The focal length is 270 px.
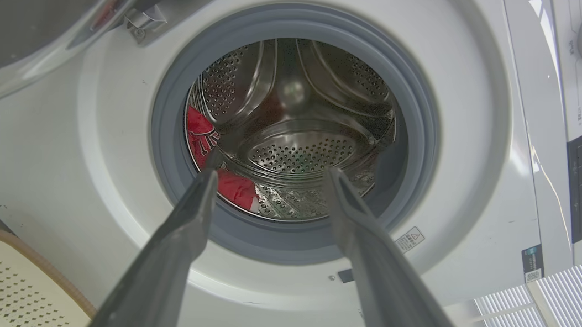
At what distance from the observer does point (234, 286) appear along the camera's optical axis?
0.44 m

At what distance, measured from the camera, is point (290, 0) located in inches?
10.34

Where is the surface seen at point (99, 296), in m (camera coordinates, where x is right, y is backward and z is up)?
(-0.333, -0.450, -0.232)

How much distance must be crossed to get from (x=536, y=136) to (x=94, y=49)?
0.48 metres

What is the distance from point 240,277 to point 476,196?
34.7 centimetres

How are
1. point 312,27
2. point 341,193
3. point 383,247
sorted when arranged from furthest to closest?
point 312,27 → point 341,193 → point 383,247

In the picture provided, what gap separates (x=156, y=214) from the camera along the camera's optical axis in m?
0.39

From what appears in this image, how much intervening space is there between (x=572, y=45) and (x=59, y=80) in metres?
0.52

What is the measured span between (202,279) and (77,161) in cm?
24.9

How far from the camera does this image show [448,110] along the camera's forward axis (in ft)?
0.98

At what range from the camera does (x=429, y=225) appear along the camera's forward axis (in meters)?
0.37

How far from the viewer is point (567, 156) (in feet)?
0.99

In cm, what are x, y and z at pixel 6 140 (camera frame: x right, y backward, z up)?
(-37.1, -32.2, 3.1)

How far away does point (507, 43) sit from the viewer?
253 millimetres

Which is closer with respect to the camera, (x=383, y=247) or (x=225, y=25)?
(x=383, y=247)

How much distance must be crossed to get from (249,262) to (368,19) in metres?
0.36

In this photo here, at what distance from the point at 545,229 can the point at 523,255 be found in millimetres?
44

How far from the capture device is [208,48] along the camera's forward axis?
11.00 inches

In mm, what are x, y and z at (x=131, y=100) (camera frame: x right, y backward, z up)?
(-190, -312, 75)

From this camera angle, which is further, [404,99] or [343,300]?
[343,300]

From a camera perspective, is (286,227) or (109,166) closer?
(109,166)

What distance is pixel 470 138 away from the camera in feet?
1.01

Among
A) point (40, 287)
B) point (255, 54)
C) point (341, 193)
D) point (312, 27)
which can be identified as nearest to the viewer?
point (341, 193)
